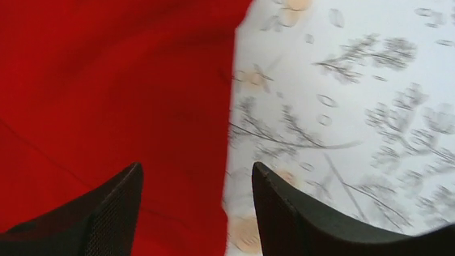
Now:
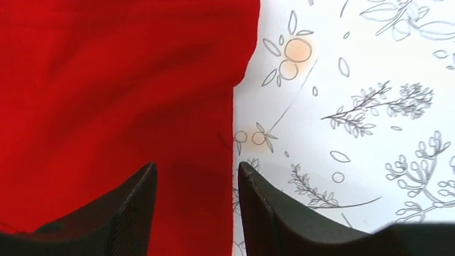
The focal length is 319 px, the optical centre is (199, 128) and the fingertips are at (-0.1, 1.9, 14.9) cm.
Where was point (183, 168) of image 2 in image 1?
[186, 101]
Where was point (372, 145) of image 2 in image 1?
[357, 92]
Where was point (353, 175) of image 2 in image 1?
[338, 119]
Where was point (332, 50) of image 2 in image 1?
[328, 2]
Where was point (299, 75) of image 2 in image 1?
[297, 23]
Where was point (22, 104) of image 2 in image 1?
[48, 31]
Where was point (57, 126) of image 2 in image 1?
[78, 54]
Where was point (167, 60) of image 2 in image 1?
[179, 1]
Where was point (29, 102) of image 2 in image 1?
[55, 29]
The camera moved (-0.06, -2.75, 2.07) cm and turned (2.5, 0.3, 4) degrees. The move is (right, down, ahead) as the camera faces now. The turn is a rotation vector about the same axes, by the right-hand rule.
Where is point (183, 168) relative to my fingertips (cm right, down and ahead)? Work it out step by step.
Same point in image 1: (186, 101)
Lens distortion: small
Without the rotation = (186, 101) rotated by (-2.5, -0.3, -4) degrees = (183, 116)
Parallax in y = 116 - 168 = -52 px
Pixels from centre = 116 - 128 = -12 px
Depth = (focal length * move down - pixels from centre * move ahead) / parallax = (319 * (-2.75) - (-12) * 2.07) / (-52) = (-877.25 - (-24.84)) / (-52) = -852.41 / (-52) = 16.4 cm
Right of the camera = (x - centre x) * depth / focal length = (183 - 199) * 16.4 / 319 = -0.8 cm
Down from the camera = (y - centre y) * depth / focal length = (168 - 128) * 16.4 / 319 = 2.1 cm
From the fingertips = (right, down, depth) - fingertips = (-0.8, 2.1, 16.4) - (-0.1, 1.9, 14.9) = (-0.7, 0.2, 1.5) cm
Between the fingers? maybe
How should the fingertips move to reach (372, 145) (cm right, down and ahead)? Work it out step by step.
Same point in image 1: (357, 92)
Lens distortion: small
Without the rotation = (357, 92) rotated by (-2.5, -0.3, -4) degrees = (352, 95)
Parallax in y = 95 - 145 = -50 px
Pixels from centre = 95 - 128 = -33 px
Depth = (focal length * move down - pixels from centre * move ahead) / parallax = (319 * (-2.75) - (-33) * 2.07) / (-50) = (-877.25 - (-68.31)) / (-50) = -808.94 / (-50) = 16.2 cm
Right of the camera = (x - centre x) * depth / focal length = (372 - 199) * 16.2 / 319 = 8.8 cm
Down from the camera = (y - centre y) * depth / focal length = (145 - 128) * 16.2 / 319 = 0.9 cm
From the fingertips = (right, down, depth) - fingertips = (8.8, 0.9, 16.2) - (-0.1, 1.9, 14.9) = (8.9, -1.0, 1.3) cm
Between the fingers? no
